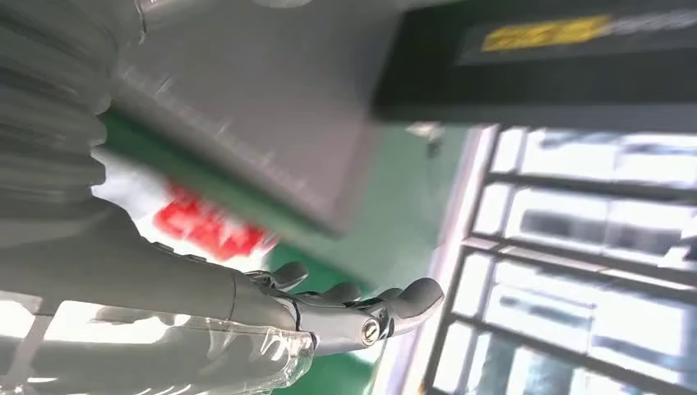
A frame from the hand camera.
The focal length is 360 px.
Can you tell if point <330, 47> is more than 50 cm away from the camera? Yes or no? no
